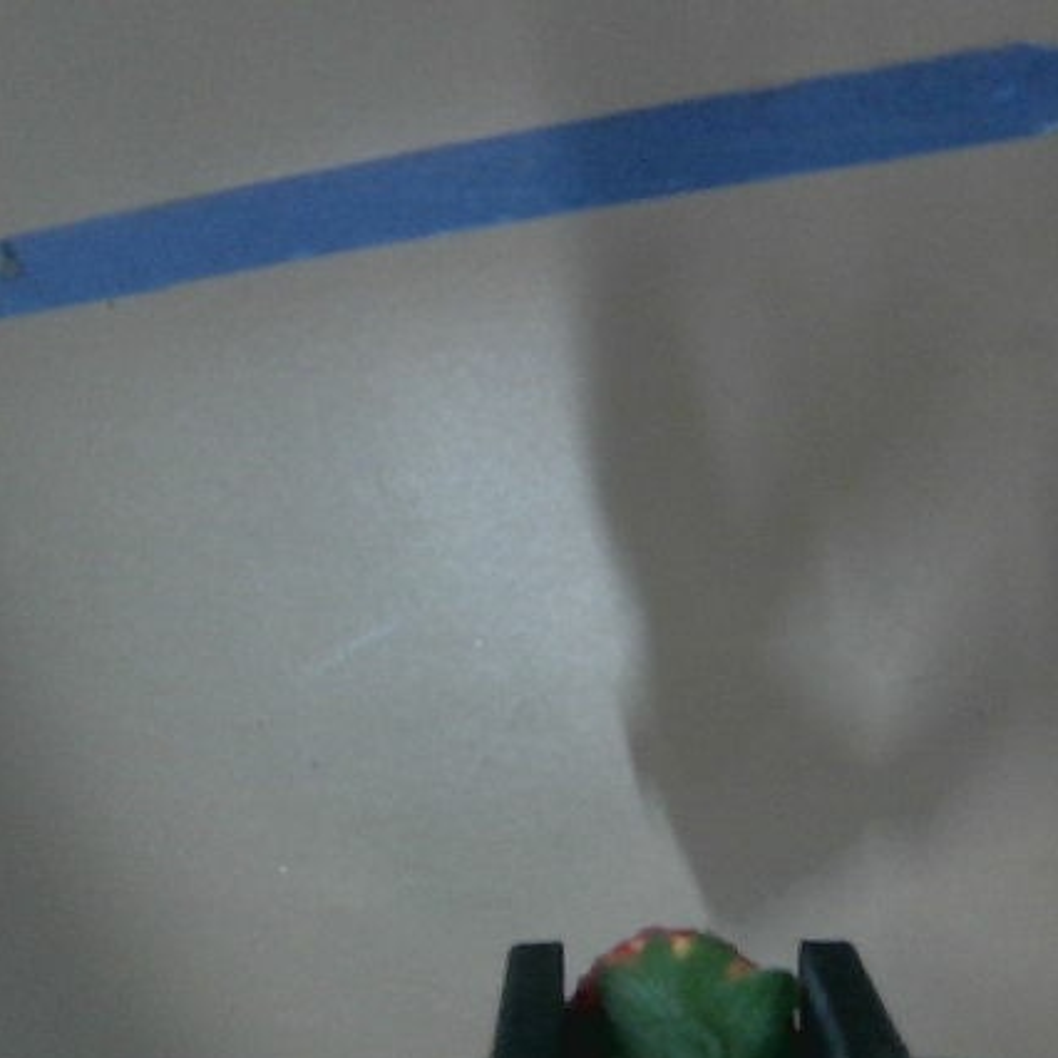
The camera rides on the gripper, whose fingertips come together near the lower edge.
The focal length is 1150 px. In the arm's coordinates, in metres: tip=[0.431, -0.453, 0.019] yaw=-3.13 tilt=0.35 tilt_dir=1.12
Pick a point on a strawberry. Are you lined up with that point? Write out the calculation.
Strawberry: at (681, 1029)
Going straight down, the gripper lands at: (697, 902)
Offset right in the image ≈ 0.001 m
Offset up in the image ≈ 0.016 m (as if seen from straight overhead; perspective puts the point's pixel below the landing spot)
Image right, in the arm's axes = (cos(yaw), sin(yaw)) = (cos(-3.13), sin(-3.13)) = (-1.000, -0.012)
Image up, in the arm's axes = (-sin(yaw), cos(yaw)) = (0.012, -1.000)
Move = offset right × image right + offset up × image up = 0.001 × (-1.000, -0.012) + 0.016 × (0.012, -1.000) = (-0.001, -0.016) m
New position = tip + move = (0.431, -0.453) + (-0.001, -0.016) = (0.430, -0.469) m
Distance to move = √((-0.001)² + (-0.016)²) = 0.016 m
Lined up (within 0.02 m)? 0.016 < 0.02, so yes
